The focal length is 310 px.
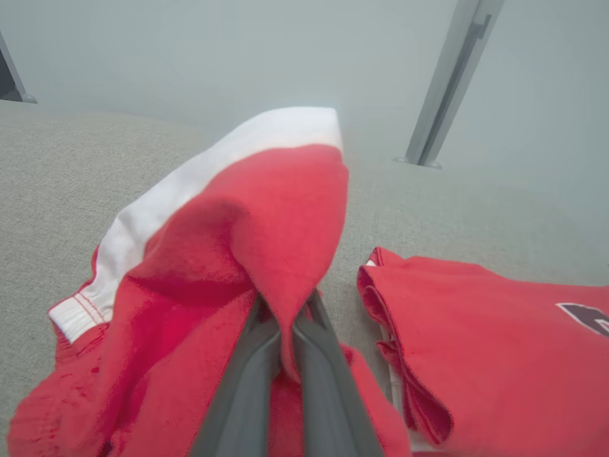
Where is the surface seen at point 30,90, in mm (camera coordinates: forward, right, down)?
(775, -709, -361)

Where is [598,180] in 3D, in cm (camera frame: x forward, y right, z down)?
(67.2, 60.6, -9.8)

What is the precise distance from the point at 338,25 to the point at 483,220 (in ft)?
1.47

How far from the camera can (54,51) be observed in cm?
71.8

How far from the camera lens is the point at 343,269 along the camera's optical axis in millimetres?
257

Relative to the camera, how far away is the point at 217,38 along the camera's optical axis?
2.114 ft

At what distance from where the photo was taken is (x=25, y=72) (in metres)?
0.76

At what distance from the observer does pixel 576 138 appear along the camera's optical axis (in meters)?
0.64

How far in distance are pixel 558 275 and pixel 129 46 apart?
33.59 inches

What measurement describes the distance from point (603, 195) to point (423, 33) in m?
0.51

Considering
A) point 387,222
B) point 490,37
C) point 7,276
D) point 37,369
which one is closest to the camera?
point 37,369

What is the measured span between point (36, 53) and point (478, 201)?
1.00m

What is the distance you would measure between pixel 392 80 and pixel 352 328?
1.855 feet

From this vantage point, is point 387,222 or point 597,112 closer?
point 387,222

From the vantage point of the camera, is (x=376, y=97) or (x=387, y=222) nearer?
(x=387, y=222)

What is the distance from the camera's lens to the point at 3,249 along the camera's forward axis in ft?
0.75

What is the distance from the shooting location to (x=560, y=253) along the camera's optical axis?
0.34 metres

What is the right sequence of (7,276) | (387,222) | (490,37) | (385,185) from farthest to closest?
(490,37)
(385,185)
(387,222)
(7,276)

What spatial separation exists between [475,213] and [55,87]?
0.98 metres

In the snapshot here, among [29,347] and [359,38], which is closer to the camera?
[29,347]

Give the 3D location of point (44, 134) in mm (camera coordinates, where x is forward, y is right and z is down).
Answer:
(401, -348, -127)

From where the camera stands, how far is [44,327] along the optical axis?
18.6 centimetres

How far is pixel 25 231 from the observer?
24.8 cm
